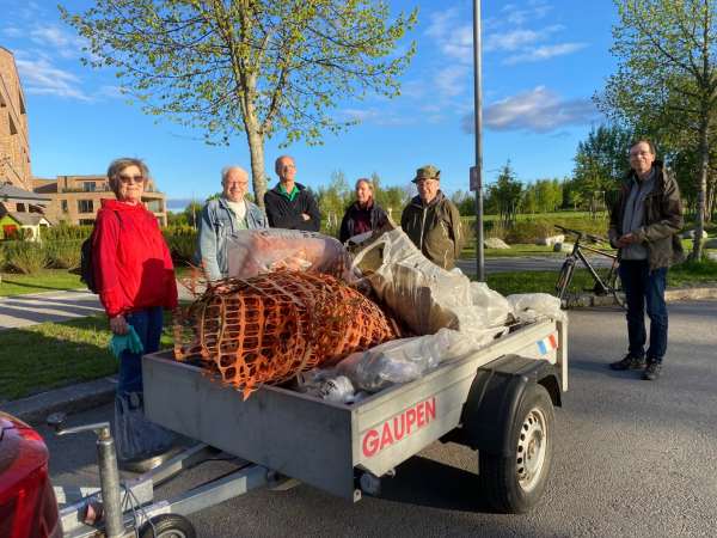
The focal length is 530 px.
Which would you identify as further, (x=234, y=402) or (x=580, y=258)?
(x=580, y=258)

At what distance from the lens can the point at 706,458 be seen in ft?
11.2

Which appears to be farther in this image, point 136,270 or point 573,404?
point 573,404

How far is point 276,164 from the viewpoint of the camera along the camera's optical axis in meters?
5.55

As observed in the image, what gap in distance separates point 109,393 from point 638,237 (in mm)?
4913

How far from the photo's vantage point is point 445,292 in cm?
287

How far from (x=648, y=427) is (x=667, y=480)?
0.84 metres

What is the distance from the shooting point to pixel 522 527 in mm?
2721

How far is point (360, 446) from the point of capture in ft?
6.33

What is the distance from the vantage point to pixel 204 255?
396cm

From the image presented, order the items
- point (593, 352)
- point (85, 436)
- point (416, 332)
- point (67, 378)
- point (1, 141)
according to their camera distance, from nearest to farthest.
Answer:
point (416, 332) < point (85, 436) < point (67, 378) < point (593, 352) < point (1, 141)

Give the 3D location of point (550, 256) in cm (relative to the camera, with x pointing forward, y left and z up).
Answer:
(1814, -661, 43)

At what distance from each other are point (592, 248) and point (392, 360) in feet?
25.5

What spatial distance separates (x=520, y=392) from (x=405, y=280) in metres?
0.84

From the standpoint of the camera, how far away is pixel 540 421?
2.93 metres

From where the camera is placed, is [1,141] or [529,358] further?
[1,141]

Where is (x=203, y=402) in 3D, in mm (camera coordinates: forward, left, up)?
(2447, 719, -619)

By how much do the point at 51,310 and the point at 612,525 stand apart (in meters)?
9.18

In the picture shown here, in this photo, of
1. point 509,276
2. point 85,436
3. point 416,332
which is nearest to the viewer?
point 416,332

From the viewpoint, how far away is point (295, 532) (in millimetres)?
2744

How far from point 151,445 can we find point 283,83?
7.73 metres

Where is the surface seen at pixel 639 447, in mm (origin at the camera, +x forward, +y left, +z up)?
(3625, -1937, -1230)

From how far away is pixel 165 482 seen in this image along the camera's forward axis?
247 cm
